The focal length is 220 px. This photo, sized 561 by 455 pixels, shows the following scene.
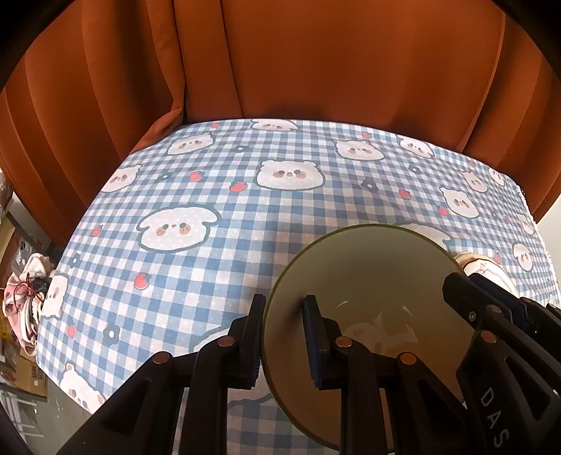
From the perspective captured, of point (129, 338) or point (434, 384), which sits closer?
point (434, 384)

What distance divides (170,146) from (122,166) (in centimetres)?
12.2

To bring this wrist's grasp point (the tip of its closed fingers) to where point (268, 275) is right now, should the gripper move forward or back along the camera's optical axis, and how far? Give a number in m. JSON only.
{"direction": "forward", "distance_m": 0.093}

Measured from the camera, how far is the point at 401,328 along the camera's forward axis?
4.89 inches

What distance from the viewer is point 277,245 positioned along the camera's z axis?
0.799 ft

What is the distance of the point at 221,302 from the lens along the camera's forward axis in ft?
0.67

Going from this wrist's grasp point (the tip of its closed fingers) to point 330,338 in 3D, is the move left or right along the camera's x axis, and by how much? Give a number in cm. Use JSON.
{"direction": "right", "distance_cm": 2.0}

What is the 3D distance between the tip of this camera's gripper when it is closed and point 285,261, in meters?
0.10

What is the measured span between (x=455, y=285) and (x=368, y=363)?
7.5 centimetres

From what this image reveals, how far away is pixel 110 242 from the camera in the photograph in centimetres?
24.0

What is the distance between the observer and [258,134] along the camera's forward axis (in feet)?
1.28

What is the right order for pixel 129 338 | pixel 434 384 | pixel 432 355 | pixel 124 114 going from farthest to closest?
pixel 124 114 > pixel 129 338 > pixel 432 355 > pixel 434 384

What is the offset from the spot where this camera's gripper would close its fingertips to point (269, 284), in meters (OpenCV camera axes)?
(-0.013, 0.006, 0.086)

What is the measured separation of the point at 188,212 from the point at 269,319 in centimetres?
22.7

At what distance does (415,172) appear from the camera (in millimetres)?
345

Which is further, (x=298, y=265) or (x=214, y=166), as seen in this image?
(x=214, y=166)

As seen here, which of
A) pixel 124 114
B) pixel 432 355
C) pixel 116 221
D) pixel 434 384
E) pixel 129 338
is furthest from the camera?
pixel 124 114

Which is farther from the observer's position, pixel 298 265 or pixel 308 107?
pixel 308 107

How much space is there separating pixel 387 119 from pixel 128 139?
647mm

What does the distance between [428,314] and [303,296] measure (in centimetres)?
8.6

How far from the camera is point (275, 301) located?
10.1cm

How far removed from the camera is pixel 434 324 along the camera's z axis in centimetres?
10.8

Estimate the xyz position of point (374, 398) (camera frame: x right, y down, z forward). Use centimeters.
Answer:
(2.6, 4.5, 4.6)

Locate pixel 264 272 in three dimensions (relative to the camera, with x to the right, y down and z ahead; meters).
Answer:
(-0.019, 0.029, 0.225)

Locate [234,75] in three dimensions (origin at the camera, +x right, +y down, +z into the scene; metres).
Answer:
(-0.101, -0.352, 0.338)

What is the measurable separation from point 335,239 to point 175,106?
1.479 ft

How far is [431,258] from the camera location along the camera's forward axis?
0.11 meters
